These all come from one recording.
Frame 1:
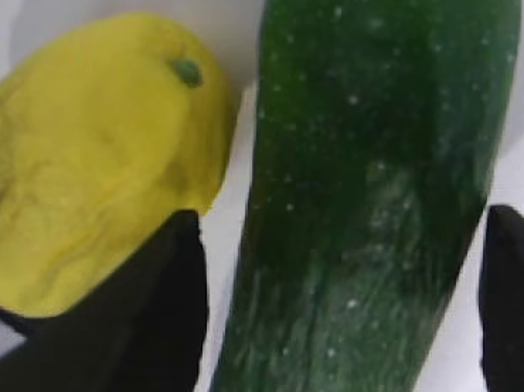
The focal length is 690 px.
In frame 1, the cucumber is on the right.
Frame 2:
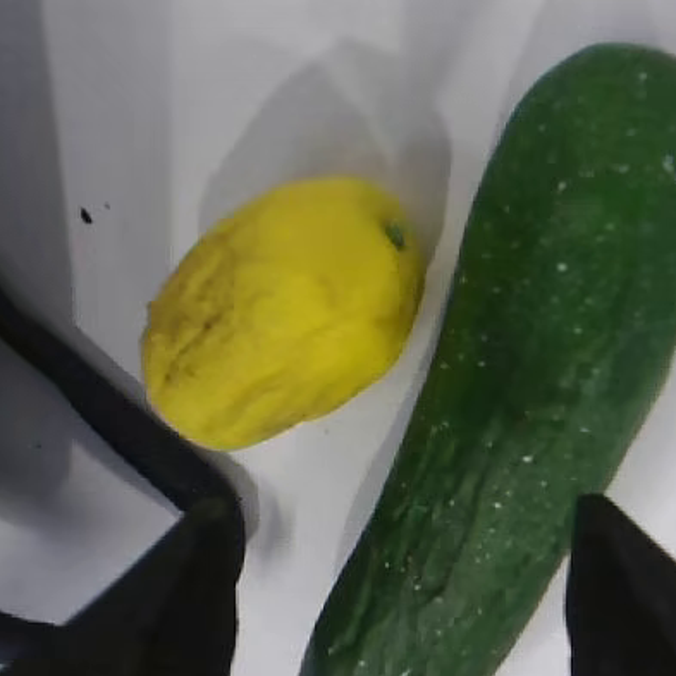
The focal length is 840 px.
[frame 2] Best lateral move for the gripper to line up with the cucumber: right.
